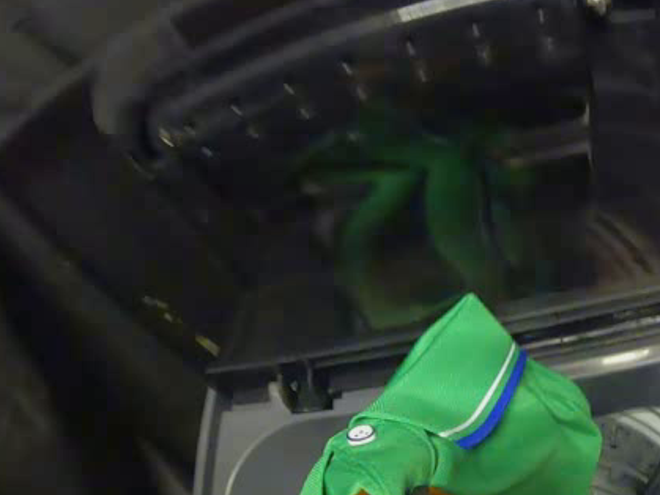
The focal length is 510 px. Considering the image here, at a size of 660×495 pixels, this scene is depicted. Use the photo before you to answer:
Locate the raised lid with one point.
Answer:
(479, 117)

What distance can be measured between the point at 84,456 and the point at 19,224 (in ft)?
1.225

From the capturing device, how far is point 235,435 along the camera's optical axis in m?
0.295

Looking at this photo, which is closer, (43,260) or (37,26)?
(37,26)

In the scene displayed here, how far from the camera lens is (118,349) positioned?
72.8cm

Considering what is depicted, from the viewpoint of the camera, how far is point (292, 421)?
11.29 inches

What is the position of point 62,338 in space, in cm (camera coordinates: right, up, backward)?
(-39.2, -14.0, -65.0)

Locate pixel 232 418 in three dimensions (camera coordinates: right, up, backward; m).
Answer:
(-0.065, -0.124, -0.305)

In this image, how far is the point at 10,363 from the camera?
1.792ft

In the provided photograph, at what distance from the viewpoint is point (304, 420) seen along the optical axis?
0.284m

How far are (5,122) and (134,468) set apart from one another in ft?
1.961

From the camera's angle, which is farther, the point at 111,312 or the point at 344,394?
the point at 111,312

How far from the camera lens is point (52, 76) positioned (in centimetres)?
55.7

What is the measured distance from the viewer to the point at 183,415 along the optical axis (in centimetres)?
82.0

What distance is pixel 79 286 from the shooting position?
2.223 ft

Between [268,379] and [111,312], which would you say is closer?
[268,379]

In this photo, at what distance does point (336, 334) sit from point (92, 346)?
0.562 m

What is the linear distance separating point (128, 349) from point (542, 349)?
0.673 meters
